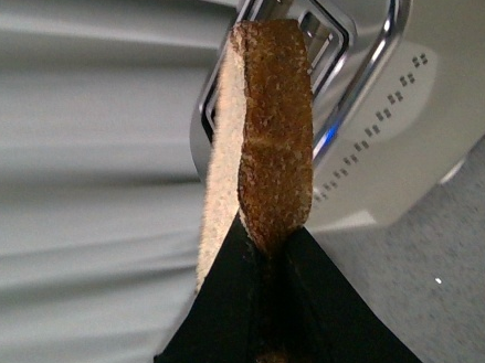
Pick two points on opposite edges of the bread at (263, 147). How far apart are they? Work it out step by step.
Actual size ~ 4.8 cm
Opposite edges: (253, 241), (278, 19)
Size in pixels = sqrt((278 - 253)**2 + (241 - 19)**2) = 223 px
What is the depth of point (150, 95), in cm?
46.7
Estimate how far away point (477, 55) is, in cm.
27.6
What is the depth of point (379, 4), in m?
0.240
